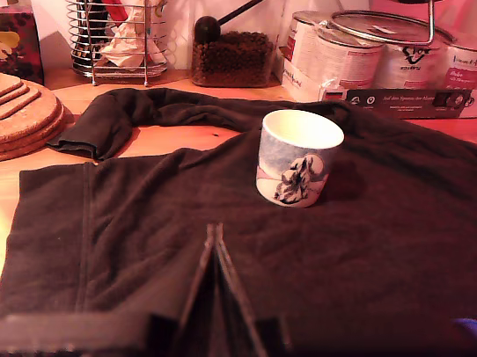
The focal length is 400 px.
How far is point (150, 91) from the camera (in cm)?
53.2
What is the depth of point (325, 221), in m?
0.384
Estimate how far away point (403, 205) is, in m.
0.413
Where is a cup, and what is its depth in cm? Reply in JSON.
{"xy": [280, 177], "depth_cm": 37.8}
